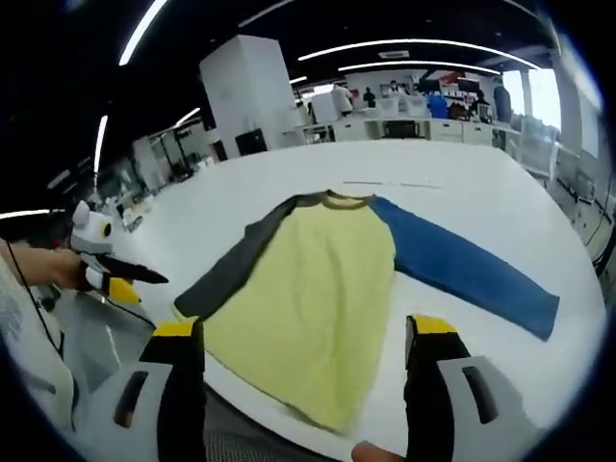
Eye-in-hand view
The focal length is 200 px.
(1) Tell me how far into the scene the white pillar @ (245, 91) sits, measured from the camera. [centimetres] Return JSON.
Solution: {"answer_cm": 241}
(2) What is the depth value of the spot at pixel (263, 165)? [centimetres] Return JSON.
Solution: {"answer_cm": 102}
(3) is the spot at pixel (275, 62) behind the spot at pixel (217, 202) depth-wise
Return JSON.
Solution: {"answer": true}
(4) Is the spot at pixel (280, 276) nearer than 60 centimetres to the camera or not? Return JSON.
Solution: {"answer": true}
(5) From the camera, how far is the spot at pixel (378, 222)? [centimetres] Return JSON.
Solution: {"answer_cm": 37}
